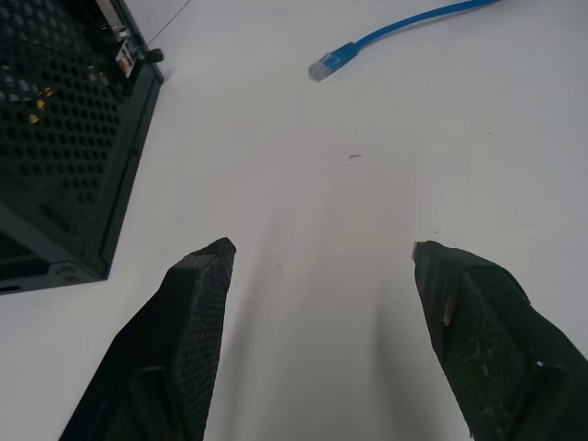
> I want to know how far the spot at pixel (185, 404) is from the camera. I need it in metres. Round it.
0.06m
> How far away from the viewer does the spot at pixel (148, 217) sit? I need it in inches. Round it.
8in
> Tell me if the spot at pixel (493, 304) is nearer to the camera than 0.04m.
nope
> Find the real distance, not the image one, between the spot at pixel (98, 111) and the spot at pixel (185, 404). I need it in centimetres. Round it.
19cm
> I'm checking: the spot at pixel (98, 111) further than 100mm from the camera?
yep
